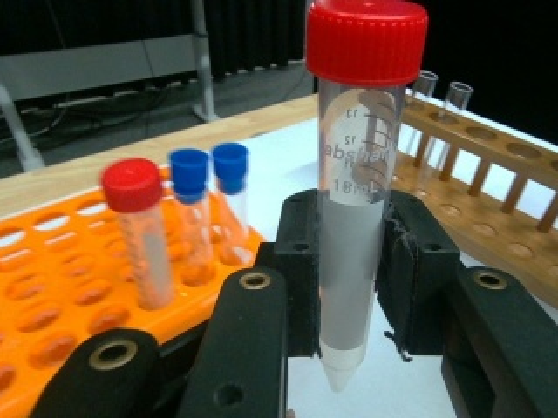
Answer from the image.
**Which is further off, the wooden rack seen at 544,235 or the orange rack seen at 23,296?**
The wooden rack

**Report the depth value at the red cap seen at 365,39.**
Around 5.3 centimeters

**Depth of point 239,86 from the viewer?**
Around 224.3 centimeters

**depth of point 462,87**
Around 26.1 centimeters

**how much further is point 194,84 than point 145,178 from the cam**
Around 208.1 centimeters

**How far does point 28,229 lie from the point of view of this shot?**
Around 22.4 centimeters

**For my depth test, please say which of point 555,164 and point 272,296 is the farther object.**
Point 555,164

